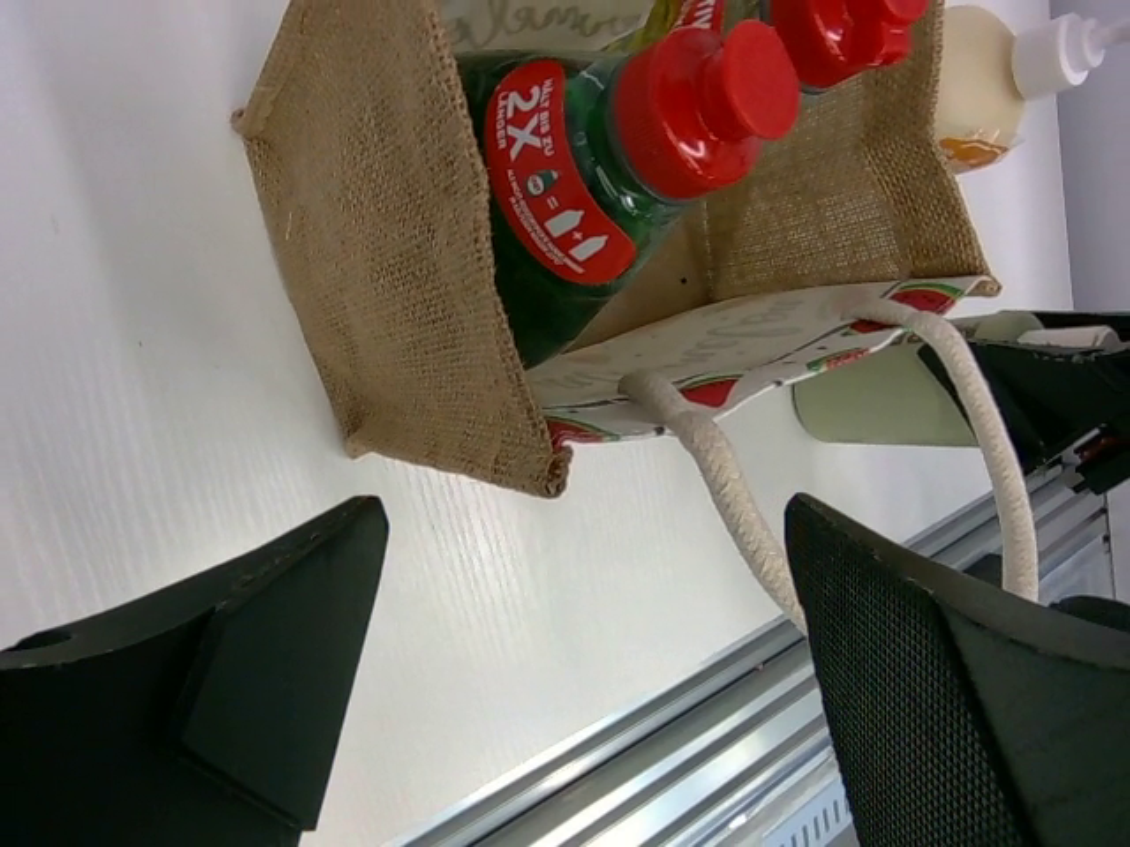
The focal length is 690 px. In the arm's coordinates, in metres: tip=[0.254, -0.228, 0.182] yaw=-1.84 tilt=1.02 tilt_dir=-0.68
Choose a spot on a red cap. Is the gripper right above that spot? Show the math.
Red cap: pixel (700, 97)
Going straight down, the gripper lands at: (365, 479)
Gap right in the picture ≈ 0.002 m
Gap up in the picture ≈ 0.076 m
Picture right, in the arm's axes = (cos(yaw), sin(yaw)) = (cos(-1.84), sin(-1.84)) = (-0.266, -0.964)
Picture up, in the arm's axes = (-sin(yaw), cos(yaw)) = (0.964, -0.266)
Move = gap right * picture right + gap up * picture up = 0.002 * (-0.266, -0.964) + 0.076 * (0.964, -0.266) = (0.073, -0.022) m
New position = tip + move = (0.254, -0.228) + (0.073, -0.022) = (0.327, -0.250) m
Distance to move = sqrt(0.073^2 + (-0.022)^2) = 0.076 m
Lined up (within 0.02 m)? 0.076 >= 0.02, so no
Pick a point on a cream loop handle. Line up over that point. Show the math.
Cream loop handle: pixel (712, 450)
Going straight down, the gripper lands at: (365, 479)
Gap right in the picture ≈ 0.040 m
Gap up in the picture ≈ 0.013 m
Picture right, in the arm's axes = (cos(yaw), sin(yaw)) = (cos(-1.84), sin(-1.84)) = (-0.266, -0.964)
Picture up, in the arm's axes = (-sin(yaw), cos(yaw)) = (0.964, -0.266)
Move = gap right * picture right + gap up * picture up = 0.040 * (-0.266, -0.964) + 0.013 * (0.964, -0.266) = (0.002, -0.042) m
New position = tip + move = (0.254, -0.228) + (0.002, -0.042) = (0.256, -0.270) m
Distance to move = sqrt(0.002^2 + (-0.042)^2) = 0.042 m
Lined up to begin with (within 0.02 m)? 0.042 >= 0.02, so no
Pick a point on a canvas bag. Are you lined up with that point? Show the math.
Canvas bag: pixel (355, 127)
Going straight down, the gripper lands at: (365, 479)
Gap right in the picture ≈ -0.033 m
Gap up in the picture ≈ 0.100 m
Picture right, in the arm's axes = (cos(yaw), sin(yaw)) = (cos(-1.84), sin(-1.84)) = (-0.266, -0.964)
Picture up, in the arm's axes = (-sin(yaw), cos(yaw)) = (0.964, -0.266)
Move = gap right * picture right + gap up * picture up = -0.033 * (-0.266, -0.964) + 0.100 * (0.964, -0.266) = (0.105, 0.005) m
New position = tip + move = (0.254, -0.228) + (0.105, 0.005) = (0.359, -0.223) m
Distance to move = sqrt(0.105^2 + 0.005^2) = 0.105 m
Lined up (within 0.02 m)? 0.105 >= 0.02, so no
